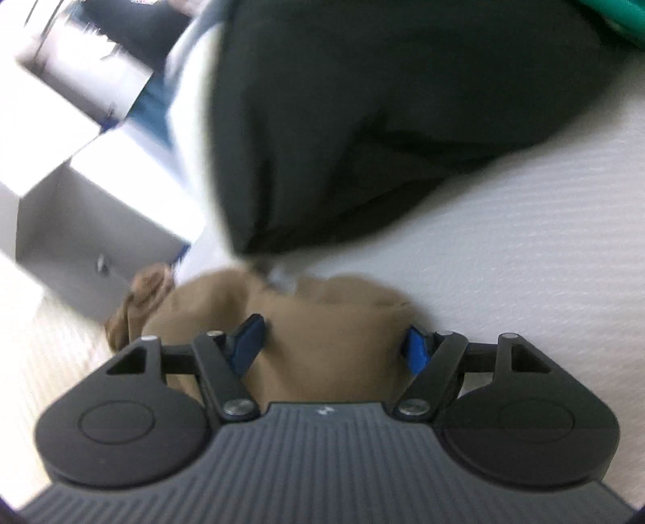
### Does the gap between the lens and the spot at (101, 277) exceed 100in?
No.

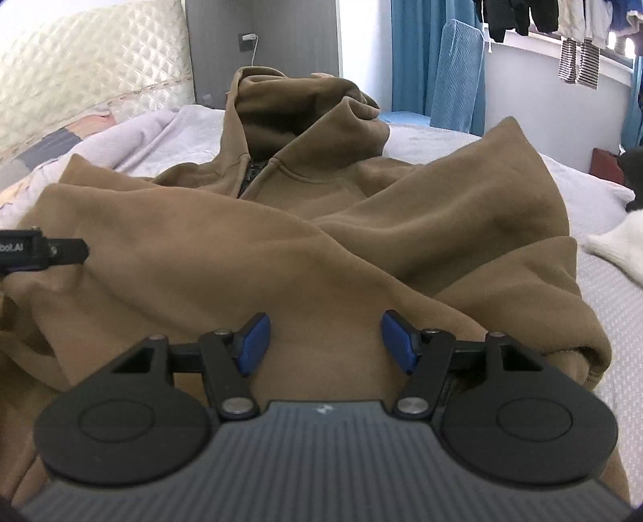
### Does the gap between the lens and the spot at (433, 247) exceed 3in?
Yes.

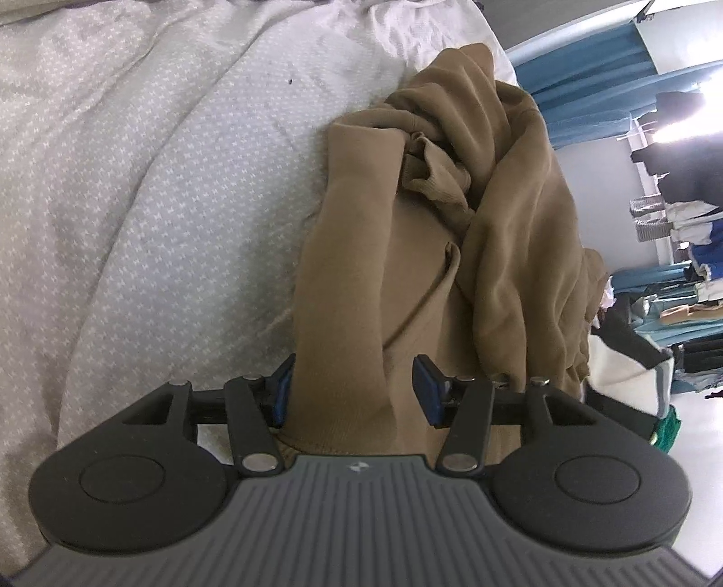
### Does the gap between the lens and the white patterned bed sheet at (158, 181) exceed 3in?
Yes.

